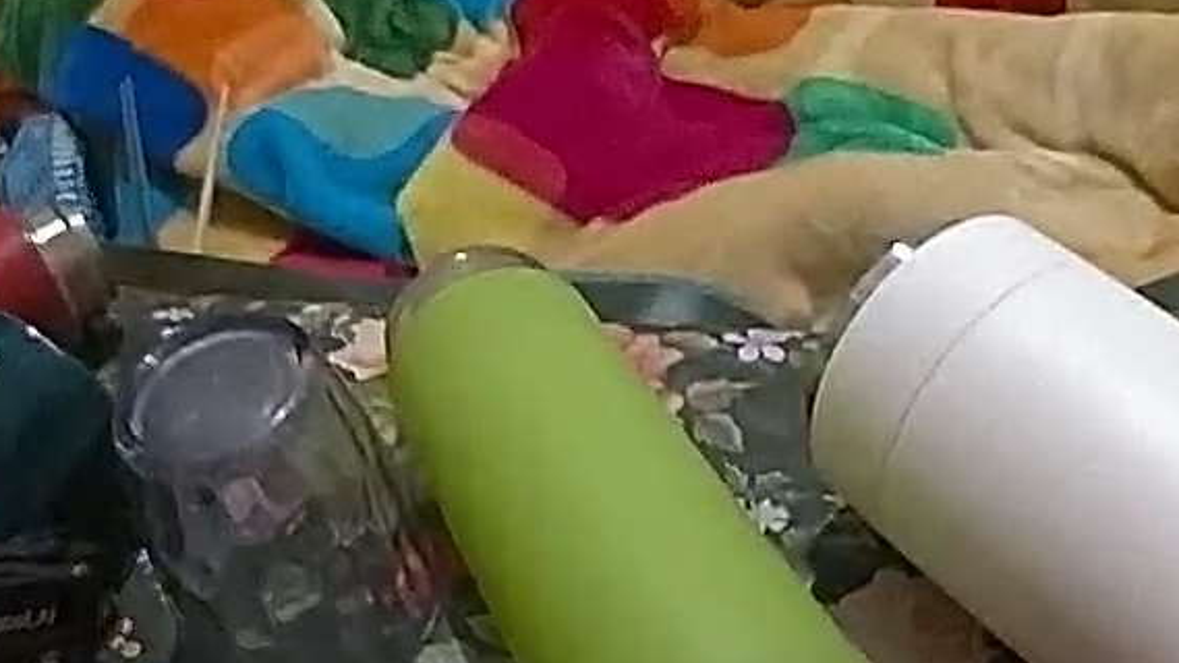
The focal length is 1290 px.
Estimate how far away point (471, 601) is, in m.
0.32
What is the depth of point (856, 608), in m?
0.31
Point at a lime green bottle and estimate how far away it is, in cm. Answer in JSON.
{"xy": [626, 579], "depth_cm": 25.3}
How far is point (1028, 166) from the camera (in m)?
0.61
